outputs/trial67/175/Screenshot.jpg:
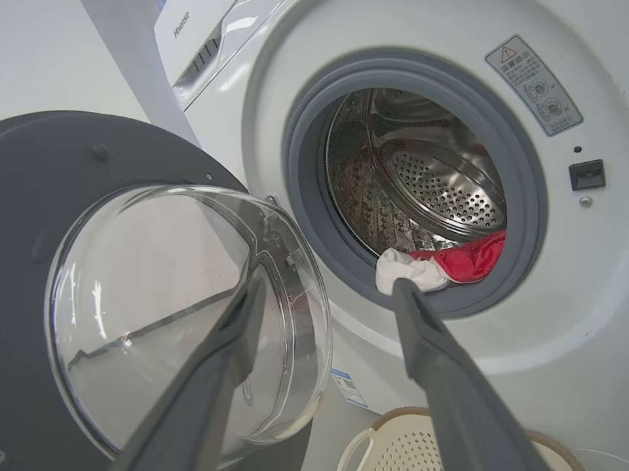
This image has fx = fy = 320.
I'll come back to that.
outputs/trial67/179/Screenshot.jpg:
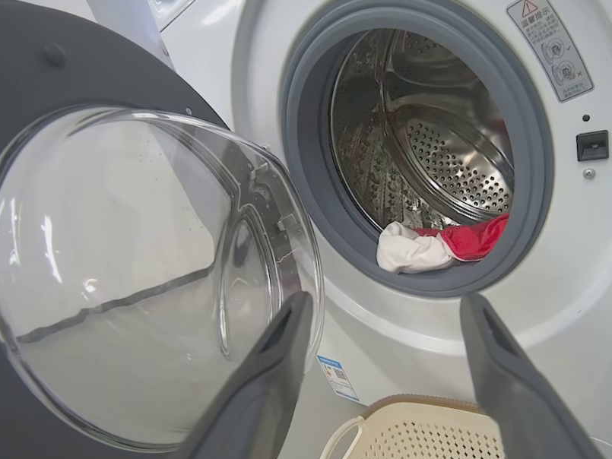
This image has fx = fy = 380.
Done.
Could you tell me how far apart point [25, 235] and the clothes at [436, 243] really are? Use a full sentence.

A straight line from point [25, 235] to the clothes at [436, 243] would be 38.5 cm long.

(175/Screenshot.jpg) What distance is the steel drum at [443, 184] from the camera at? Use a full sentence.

Seen from the camera, the steel drum at [443, 184] lies at a depth of 65.2 cm.

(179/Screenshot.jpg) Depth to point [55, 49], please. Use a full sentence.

The depth at point [55, 49] is 28.0 cm.

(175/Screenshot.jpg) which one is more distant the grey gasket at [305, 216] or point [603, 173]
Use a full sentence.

Given the grey gasket at [305, 216] and point [603, 173], the farther one from the lens is the grey gasket at [305, 216].

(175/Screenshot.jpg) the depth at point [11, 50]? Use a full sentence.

The z-distance from the camera to point [11, 50] is 122.3 cm.

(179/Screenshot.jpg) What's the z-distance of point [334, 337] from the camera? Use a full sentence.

Point [334, 337] has a depth from the camera of 61.0 cm.

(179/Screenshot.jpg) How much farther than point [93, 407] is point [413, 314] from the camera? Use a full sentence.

The depth gap between point [93, 407] and the farther point [413, 314] is 23.7 cm.

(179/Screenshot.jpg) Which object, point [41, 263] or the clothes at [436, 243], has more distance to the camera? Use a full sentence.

As for point [41, 263] and the clothes at [436, 243], the farther away is the clothes at [436, 243].

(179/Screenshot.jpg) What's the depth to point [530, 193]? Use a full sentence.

The distance from the camera to point [530, 193] is 29.4 cm.

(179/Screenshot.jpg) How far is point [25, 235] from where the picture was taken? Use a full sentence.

Along the camera's viewing axis, point [25, 235] is 23.5 cm out.

